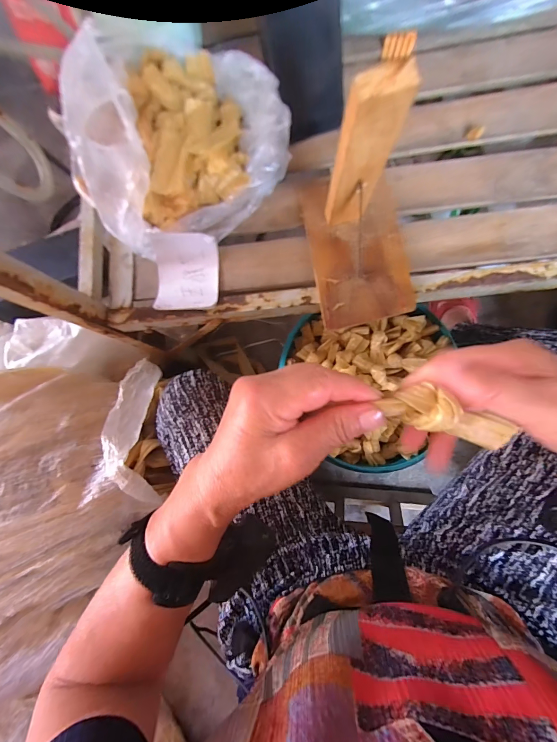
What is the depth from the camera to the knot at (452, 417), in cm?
19.1
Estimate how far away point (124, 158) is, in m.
0.321
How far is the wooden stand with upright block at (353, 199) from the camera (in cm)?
28.7
